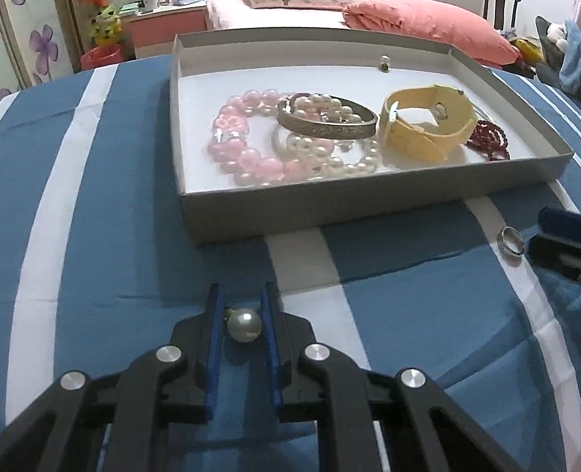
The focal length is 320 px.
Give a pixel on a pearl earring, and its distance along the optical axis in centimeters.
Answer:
[244, 326], 11.4 centimeters

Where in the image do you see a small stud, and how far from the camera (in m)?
(384, 63), 0.279 m

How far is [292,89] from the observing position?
9.37 inches

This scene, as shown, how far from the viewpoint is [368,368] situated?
0.386 feet

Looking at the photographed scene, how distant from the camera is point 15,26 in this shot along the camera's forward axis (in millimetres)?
700

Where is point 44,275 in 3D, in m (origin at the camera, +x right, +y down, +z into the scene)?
(-0.121, 0.022, 0.121)

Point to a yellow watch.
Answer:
[428, 126]

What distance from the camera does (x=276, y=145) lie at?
0.609ft

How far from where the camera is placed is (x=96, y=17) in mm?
1244

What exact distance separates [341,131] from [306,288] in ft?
0.310

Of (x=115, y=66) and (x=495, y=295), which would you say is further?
(x=115, y=66)

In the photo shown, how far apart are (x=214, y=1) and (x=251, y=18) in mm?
433

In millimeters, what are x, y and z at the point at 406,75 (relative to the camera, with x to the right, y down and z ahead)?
(129, -164, 284)

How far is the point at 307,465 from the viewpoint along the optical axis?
0.093m

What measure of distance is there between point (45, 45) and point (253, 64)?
1.618 m

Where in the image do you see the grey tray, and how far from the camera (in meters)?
(347, 209), 0.150 meters

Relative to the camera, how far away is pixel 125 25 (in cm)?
129.5

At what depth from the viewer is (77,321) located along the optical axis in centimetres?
11.2

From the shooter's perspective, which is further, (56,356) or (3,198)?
(3,198)

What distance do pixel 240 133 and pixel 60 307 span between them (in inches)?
5.46

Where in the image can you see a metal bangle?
(325, 128)

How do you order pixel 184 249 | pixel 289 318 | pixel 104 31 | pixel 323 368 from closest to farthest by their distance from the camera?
pixel 323 368 < pixel 289 318 < pixel 184 249 < pixel 104 31

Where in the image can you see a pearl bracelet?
[326,156]
